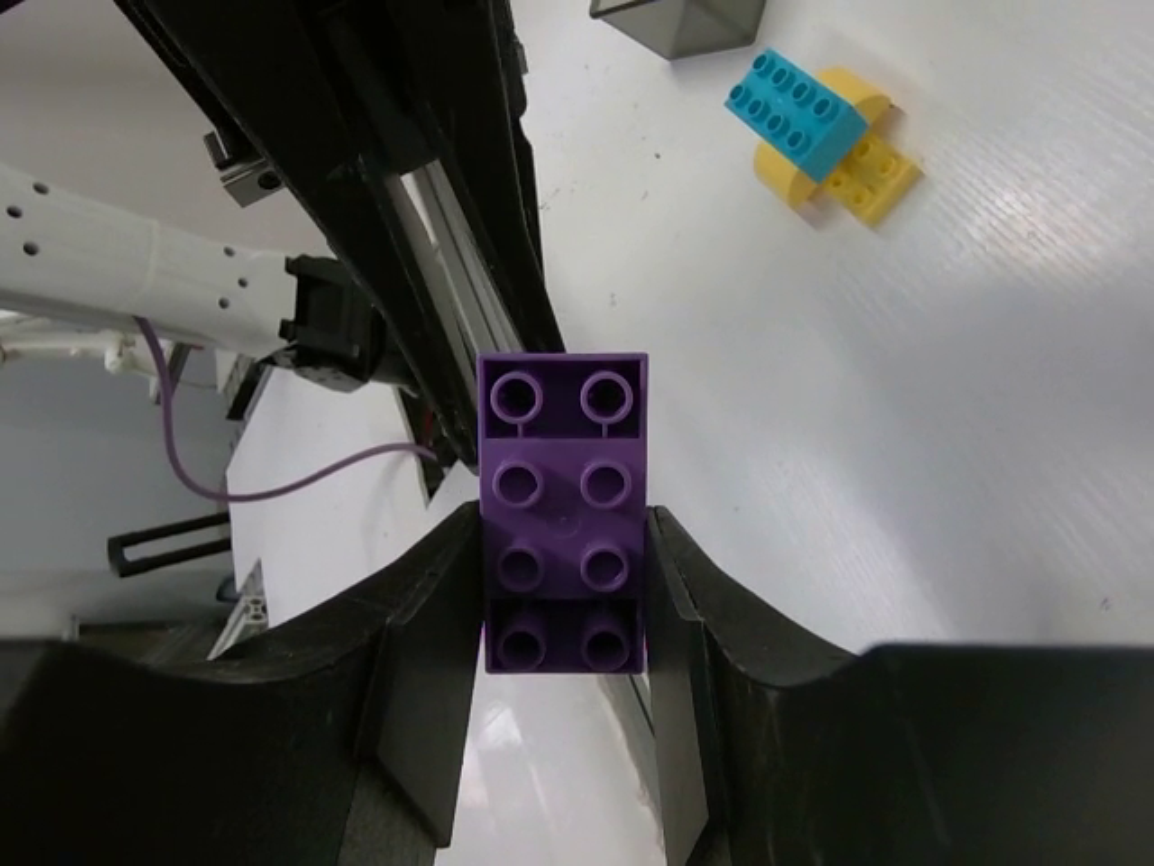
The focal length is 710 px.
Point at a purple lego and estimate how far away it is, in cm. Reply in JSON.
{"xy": [563, 415], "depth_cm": 12.9}
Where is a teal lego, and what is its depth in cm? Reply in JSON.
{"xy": [796, 112], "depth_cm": 30.8}
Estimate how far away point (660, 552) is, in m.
0.113
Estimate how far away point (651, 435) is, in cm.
41.5
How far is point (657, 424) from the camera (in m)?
0.413
